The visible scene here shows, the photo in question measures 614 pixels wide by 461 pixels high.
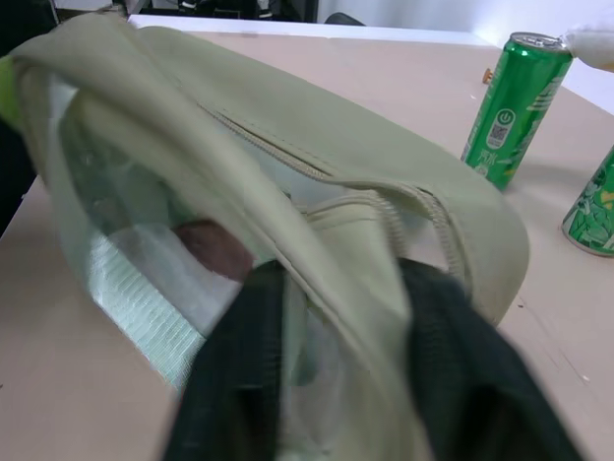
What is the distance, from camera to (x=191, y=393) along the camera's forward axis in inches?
2.37

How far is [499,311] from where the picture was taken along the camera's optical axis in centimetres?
10.1

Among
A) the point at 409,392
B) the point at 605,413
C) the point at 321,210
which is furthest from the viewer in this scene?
the point at 605,413

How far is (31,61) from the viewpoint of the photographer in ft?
0.484

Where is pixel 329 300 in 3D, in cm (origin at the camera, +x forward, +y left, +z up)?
(7.3, -0.4, -1.3)

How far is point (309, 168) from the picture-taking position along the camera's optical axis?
107 millimetres

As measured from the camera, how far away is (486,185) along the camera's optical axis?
0.112m

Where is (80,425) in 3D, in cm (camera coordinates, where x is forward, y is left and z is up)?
(19.6, 11.6, -10.0)

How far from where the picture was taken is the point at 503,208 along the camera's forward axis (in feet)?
0.351

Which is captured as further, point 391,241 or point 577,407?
point 577,407

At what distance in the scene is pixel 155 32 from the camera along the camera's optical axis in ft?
0.470

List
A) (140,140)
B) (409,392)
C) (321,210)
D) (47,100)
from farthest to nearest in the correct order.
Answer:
(47,100), (140,140), (321,210), (409,392)

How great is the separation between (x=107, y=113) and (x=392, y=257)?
0.103 m

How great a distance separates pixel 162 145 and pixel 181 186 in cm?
1.3

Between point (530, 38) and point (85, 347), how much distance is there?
40.4cm

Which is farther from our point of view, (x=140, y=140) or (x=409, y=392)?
(x=140, y=140)

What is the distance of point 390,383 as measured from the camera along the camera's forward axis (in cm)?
7.0

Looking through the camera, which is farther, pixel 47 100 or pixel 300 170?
pixel 47 100

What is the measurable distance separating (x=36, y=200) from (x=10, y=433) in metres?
0.203

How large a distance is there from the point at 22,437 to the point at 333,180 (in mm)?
206

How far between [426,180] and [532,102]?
0.305m

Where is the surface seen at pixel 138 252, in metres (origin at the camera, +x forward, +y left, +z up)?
(0.166, 0.072, -0.010)

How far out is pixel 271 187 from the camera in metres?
0.095
